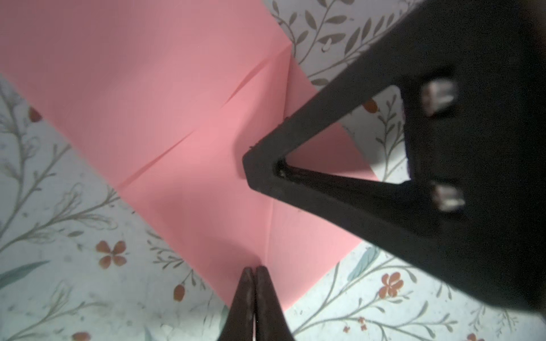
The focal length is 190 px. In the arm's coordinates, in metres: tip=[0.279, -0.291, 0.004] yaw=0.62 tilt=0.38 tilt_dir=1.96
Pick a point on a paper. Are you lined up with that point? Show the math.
Paper: pixel (163, 83)
Going straight down, the gripper lands at: (254, 274)
Error right in the picture ≈ -0.039 m
Error up in the picture ≈ 0.086 m
Picture right, in the arm's axes = (cos(yaw), sin(yaw)) = (cos(0.62), sin(0.62)) = (0.814, 0.581)
Picture up, in the arm's axes = (-sin(yaw), cos(yaw)) = (-0.581, 0.814)
Move = error right × picture right + error up × picture up = -0.039 × (0.814, 0.581) + 0.086 × (-0.581, 0.814) = (-0.082, 0.047) m
Target = tip + move = (0.279, -0.291) + (-0.082, 0.047) = (0.197, -0.244) m
Length of the move = √((-0.082)² + 0.047²) = 0.095 m
Lined up (within 0.02 m)? 0.095 ≥ 0.02, so no
